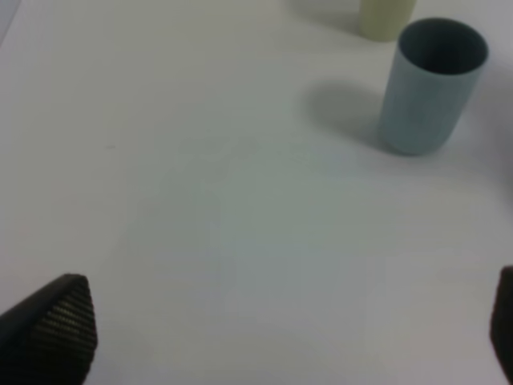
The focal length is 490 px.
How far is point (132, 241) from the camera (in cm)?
40.0
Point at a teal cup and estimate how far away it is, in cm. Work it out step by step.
Position in the image: (441, 58)
Edges: (391, 69), (466, 103)
Apparent span = sqrt((466 - 391)^2 + (103 - 69)^2) = 82 px
Actual span ≈ 6.6 cm
Depth = focal length * actual span / apparent span = 490 * 6.6 / 82 = 39.4 cm
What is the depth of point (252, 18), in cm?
58.1
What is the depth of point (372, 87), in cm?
50.7
